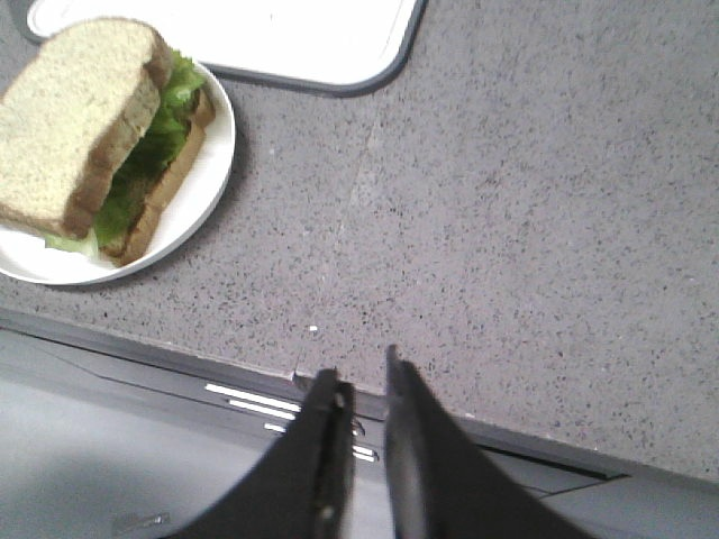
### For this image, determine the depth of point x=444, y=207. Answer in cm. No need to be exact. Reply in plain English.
34 cm from the camera.

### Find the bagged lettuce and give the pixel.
I don't see the bagged lettuce anywhere in the frame.

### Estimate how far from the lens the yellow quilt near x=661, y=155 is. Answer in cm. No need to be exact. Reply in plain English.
The camera can't see the yellow quilt from here.

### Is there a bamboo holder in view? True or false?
false

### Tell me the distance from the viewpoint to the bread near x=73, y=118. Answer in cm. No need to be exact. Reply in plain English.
Depth: 31 cm.

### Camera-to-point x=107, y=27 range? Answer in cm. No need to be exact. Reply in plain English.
34 cm.

